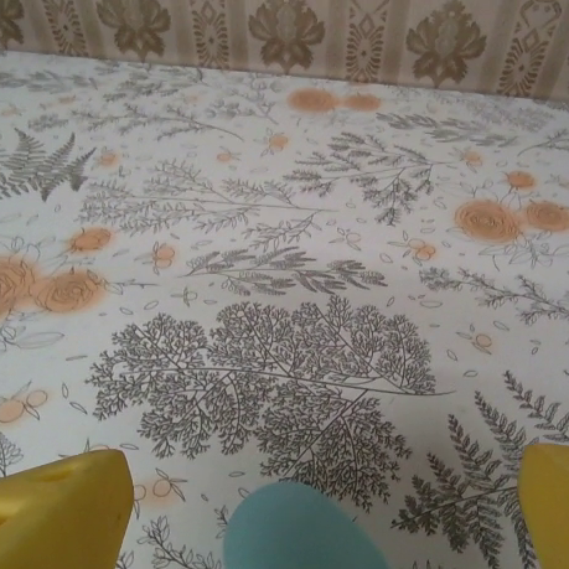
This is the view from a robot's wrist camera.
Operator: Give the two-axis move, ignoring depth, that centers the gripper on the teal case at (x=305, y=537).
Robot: Left by 0.005 m, down by 0.064 m.
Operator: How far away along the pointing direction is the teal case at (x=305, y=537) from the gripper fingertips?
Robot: 0.034 m.
